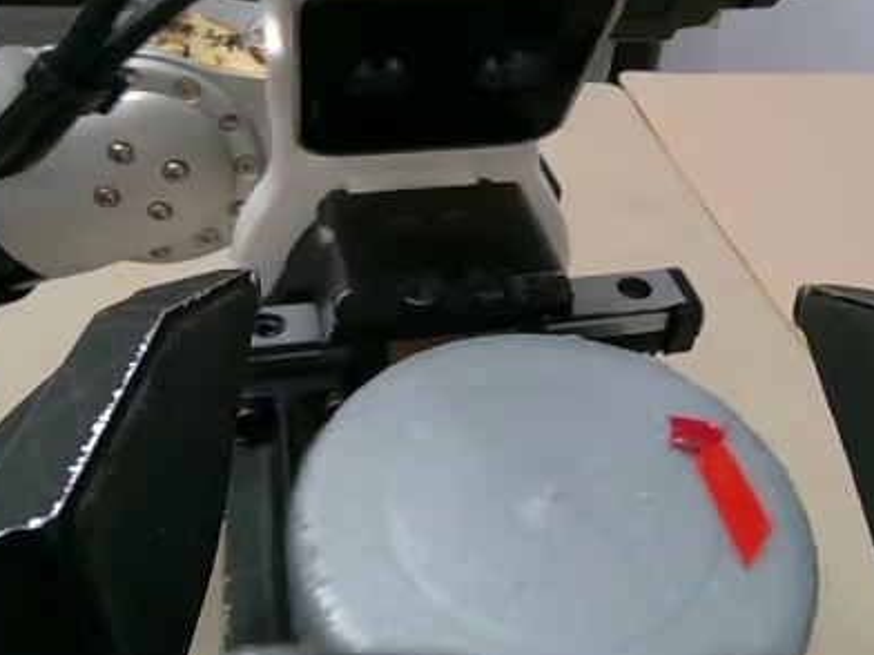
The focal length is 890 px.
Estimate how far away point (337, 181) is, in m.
0.144
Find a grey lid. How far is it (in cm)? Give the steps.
Position in the image: (500, 509)
Opposite edges: (290, 533), (808, 533)
Apparent span = 808 - 290 = 518 px
Real span ~ 5.0 cm
Depth = focal length * real span / apparent span = 890 * 5.0 / 518 = 8.6 cm
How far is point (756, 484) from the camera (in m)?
0.089
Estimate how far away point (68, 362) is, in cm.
7.0
